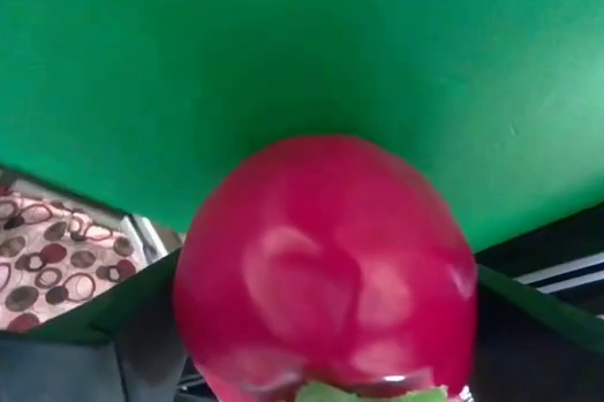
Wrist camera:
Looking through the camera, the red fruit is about 6.4 cm away.
